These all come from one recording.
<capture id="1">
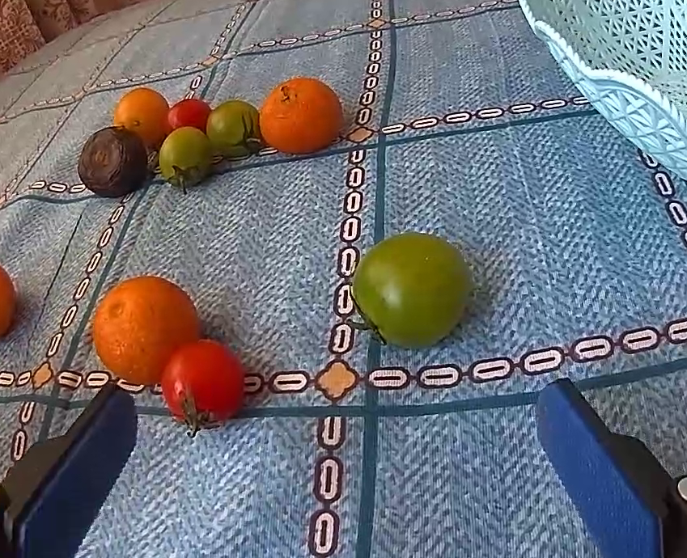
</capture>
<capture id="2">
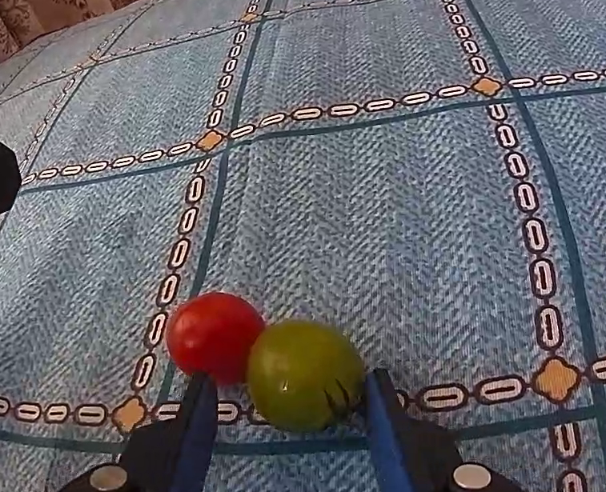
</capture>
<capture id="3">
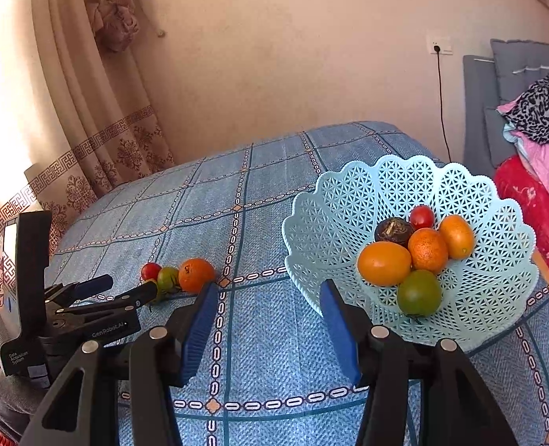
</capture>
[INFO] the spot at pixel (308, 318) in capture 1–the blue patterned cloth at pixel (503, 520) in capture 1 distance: 9.4 centimetres
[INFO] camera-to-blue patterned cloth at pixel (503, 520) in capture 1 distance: 11.6 centimetres
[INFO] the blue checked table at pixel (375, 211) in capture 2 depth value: 17.0 centimetres
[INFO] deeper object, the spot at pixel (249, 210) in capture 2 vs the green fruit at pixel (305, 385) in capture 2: the spot at pixel (249, 210) in capture 2
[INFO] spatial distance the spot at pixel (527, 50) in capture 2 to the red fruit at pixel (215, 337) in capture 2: 19.1 centimetres
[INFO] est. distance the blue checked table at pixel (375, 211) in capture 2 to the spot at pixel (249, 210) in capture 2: 4.9 centimetres
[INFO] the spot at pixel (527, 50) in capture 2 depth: 20.4 centimetres
